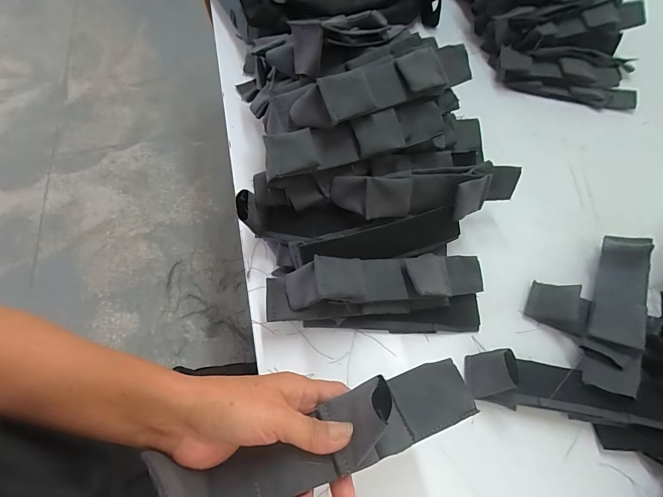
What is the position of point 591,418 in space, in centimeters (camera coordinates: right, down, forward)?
(25.6, 16.7, 35.2)

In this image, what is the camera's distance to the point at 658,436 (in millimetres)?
348

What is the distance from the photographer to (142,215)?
4.804ft

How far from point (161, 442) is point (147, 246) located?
1.330m

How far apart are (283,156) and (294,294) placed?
0.465 ft

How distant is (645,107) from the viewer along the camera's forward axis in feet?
1.944

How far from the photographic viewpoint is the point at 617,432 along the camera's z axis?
351 millimetres

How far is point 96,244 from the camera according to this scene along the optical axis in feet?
4.751

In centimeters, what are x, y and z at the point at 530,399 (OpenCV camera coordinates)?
(19.7, 14.9, 35.3)

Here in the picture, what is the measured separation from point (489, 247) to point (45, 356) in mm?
446

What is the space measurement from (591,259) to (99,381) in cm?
52.0

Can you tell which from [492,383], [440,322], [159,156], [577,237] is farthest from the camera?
[159,156]

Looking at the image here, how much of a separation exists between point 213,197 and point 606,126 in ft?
4.306

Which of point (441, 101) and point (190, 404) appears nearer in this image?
point (190, 404)

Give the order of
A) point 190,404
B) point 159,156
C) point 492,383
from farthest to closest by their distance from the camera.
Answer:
point 159,156 → point 492,383 → point 190,404

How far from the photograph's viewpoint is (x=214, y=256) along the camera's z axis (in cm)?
133.6

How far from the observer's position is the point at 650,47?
0.646m

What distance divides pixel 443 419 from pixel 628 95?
652mm

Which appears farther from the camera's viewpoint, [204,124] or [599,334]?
[204,124]

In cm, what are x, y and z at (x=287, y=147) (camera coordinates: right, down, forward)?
(-4.5, -10.3, 36.5)

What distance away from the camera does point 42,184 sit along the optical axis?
165.4 cm

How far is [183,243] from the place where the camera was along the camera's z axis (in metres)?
1.383

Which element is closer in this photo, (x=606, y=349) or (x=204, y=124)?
(x=606, y=349)
